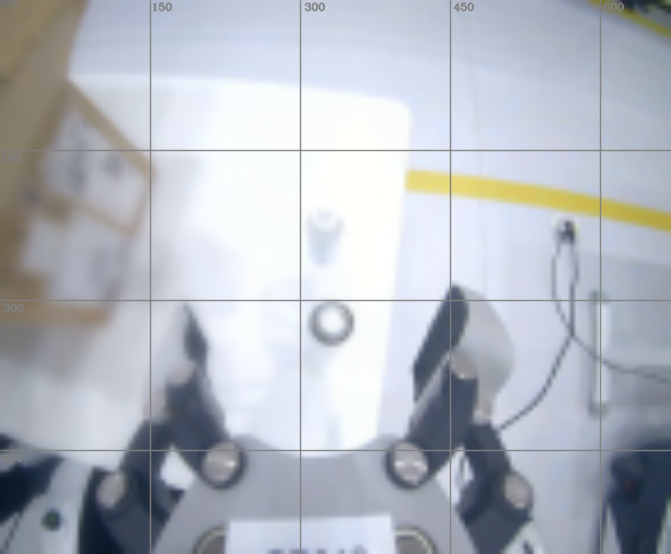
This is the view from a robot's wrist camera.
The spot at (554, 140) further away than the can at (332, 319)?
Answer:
yes
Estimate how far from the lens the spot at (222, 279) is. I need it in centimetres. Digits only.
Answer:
34.2
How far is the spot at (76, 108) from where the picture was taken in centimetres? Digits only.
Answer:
23.5
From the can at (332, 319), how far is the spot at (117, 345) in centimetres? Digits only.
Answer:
28.3
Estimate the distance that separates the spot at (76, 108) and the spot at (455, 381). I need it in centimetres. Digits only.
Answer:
39.0
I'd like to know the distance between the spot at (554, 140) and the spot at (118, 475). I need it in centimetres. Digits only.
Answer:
166.6
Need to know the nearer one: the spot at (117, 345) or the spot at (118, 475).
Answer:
spot at (118, 475)
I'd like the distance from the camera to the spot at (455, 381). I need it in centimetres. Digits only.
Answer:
7.4
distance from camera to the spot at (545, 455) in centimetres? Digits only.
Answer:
83.4
